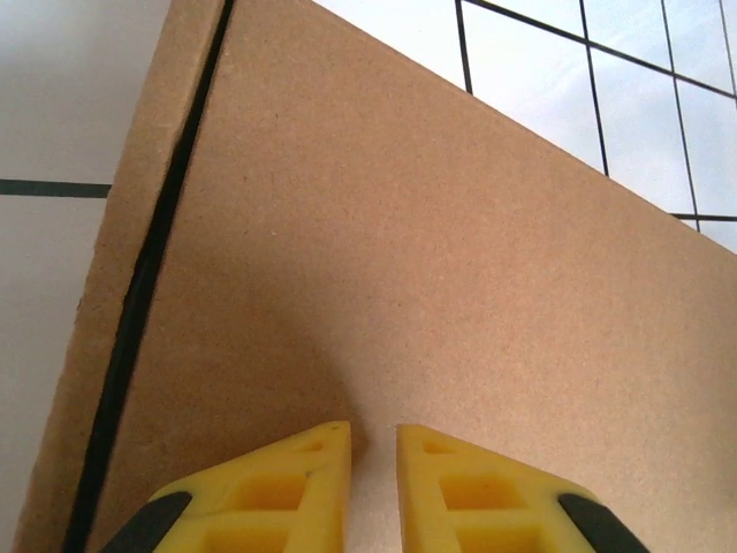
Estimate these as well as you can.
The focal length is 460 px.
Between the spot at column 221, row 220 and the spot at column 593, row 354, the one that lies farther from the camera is the spot at column 593, row 354.
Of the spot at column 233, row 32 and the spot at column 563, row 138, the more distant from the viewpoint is the spot at column 563, row 138.
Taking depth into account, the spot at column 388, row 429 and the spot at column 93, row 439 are 6 centimetres apart.
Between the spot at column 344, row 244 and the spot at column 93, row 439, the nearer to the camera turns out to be the spot at column 93, row 439.
